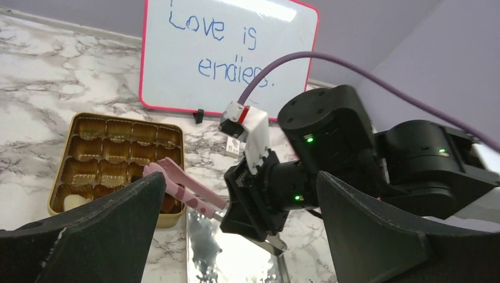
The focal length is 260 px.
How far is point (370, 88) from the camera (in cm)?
103.6
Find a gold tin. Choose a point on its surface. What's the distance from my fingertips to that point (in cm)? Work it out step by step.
Where the fingertips would meet: pixel (239, 177), depth ≈ 14.9 cm
Gold tin: pixel (115, 144), depth ≈ 43.4 cm
Ahead = object depth - fingertip depth = 43.4 - 14.9 = 28.5 cm
Right of the fingertips ≈ -22.7 cm
Down from the fingertips ≈ -1.9 cm
Distance = √(ahead² + right² + down²) = √(28.5² + (-22.7)² + (-1.9)²) = 36.5 cm
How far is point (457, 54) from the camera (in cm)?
77.0
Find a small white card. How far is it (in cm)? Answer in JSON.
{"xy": [232, 150], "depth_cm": 57.3}
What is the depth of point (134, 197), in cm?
10.8
